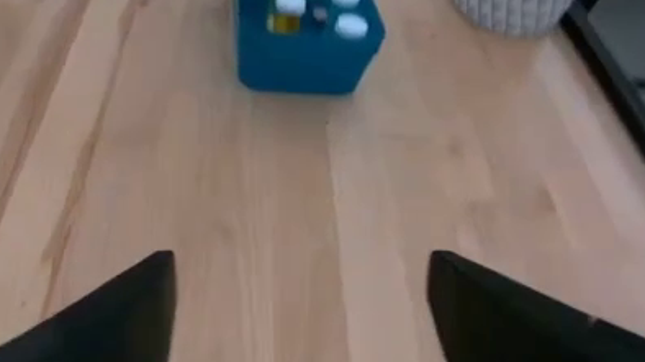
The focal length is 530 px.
With respect to the round white cap @ (351, 27), the fingertips show up on the left side of the frame.
Considering only the image's vertical axis, the way the blue bin @ (310, 61) lies from the bottle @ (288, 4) is down.
Relative to the blue bin @ (310, 61), the round white cap @ (351, 27) is, in the camera's directions, 1.4 in right, 1.2 in up and 0.0 in forward.
